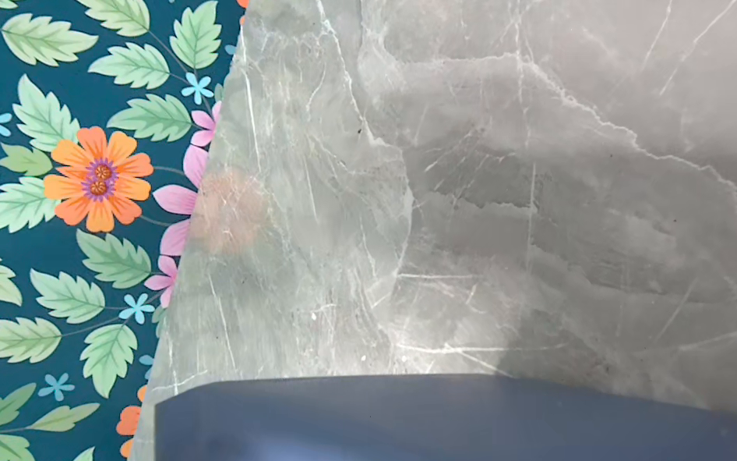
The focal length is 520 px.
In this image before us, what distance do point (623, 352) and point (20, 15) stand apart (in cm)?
66.5

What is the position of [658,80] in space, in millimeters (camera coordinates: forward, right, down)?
(203, 124, -61)

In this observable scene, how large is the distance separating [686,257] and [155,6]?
669 millimetres

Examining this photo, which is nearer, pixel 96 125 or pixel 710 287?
pixel 710 287

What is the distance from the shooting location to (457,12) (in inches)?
13.12

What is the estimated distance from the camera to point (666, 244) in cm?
18.5

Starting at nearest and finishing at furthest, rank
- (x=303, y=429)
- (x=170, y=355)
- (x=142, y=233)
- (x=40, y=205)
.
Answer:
1. (x=303, y=429)
2. (x=170, y=355)
3. (x=40, y=205)
4. (x=142, y=233)

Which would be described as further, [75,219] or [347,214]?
[75,219]

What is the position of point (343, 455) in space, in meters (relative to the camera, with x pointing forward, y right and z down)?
(0.106, -0.004, 0.041)

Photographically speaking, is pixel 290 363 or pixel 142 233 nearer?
pixel 290 363

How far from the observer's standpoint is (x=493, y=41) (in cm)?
29.9

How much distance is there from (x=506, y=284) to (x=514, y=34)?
0.435 feet

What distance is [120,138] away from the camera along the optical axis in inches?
27.39

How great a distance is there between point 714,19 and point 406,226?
200mm

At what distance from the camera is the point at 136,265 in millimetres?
719

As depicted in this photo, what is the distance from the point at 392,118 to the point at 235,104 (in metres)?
0.298

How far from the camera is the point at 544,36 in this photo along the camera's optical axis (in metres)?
0.266

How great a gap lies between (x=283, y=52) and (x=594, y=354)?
43.3cm

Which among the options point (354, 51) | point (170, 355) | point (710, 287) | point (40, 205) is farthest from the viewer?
point (40, 205)

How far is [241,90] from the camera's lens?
2.019ft

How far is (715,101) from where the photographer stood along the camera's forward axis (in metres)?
0.179

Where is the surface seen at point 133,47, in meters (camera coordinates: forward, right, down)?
(0.690, -0.244, -0.189)

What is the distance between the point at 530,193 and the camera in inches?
9.89
